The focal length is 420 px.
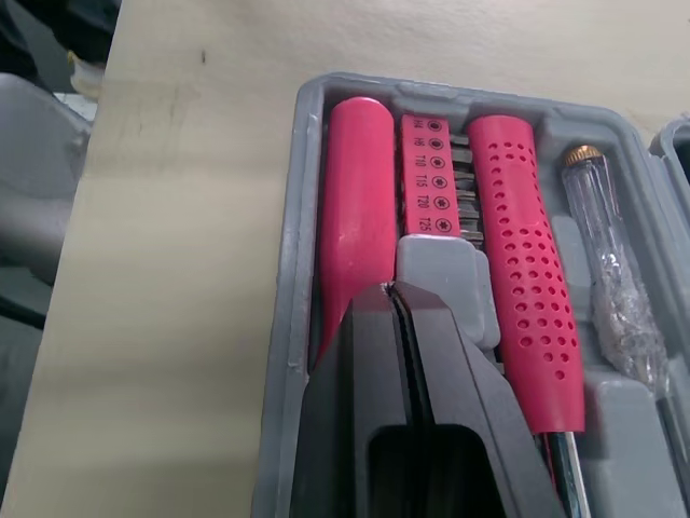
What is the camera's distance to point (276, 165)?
144 mm

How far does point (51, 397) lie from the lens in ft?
0.343

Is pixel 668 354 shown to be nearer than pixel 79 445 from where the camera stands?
No

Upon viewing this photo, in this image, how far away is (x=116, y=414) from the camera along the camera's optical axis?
10.4 centimetres

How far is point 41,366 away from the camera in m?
0.108

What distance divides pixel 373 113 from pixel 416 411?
0.326ft

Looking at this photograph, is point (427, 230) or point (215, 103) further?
point (215, 103)

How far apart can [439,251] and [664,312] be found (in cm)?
7.2

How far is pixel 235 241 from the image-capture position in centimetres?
12.9

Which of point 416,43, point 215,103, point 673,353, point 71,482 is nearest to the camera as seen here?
point 71,482

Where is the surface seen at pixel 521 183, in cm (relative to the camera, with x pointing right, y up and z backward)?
(5.4, 2.3, -13.3)

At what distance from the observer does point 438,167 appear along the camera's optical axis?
13.3cm

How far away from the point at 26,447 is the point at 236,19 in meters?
0.166

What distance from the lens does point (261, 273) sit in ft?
0.412

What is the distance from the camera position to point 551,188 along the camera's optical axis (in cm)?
14.7

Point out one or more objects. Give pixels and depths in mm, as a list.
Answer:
- pink handle (357, 183): 125 mm

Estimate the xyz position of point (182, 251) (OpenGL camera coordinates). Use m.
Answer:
(-0.049, 0.002, -0.126)

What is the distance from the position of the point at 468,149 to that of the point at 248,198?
0.075 m
